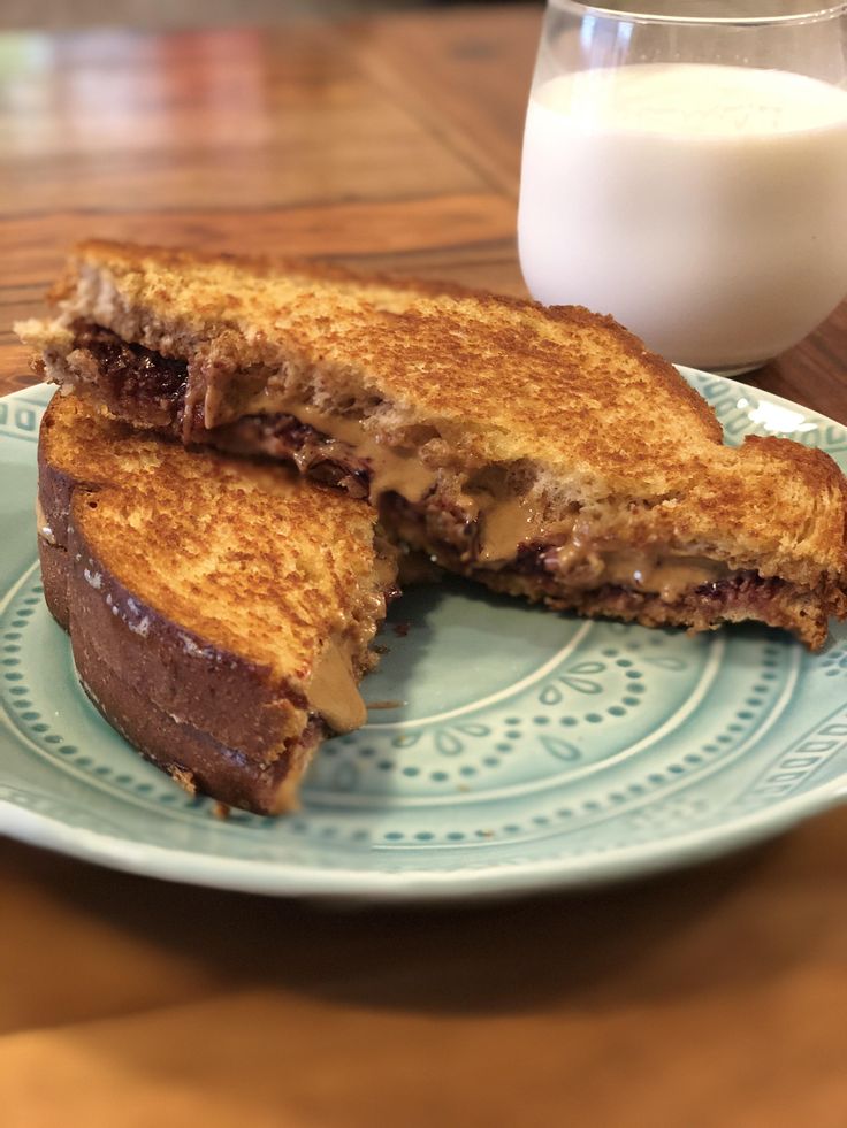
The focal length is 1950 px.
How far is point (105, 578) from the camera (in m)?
0.300
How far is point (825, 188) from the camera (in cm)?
38.7
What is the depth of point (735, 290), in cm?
39.2
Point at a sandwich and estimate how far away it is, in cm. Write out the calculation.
Position in the image: (207, 601)
Opposite edges: (52, 401), (321, 739)
Size in pixels = sqrt((321 - 52)^2 + (739 - 401)^2) = 432 px
Actual size ≈ 6.8 cm
Depth = focal length * actual size / size in pixels = 1950 * 6.8 / 432 = 30.7 cm
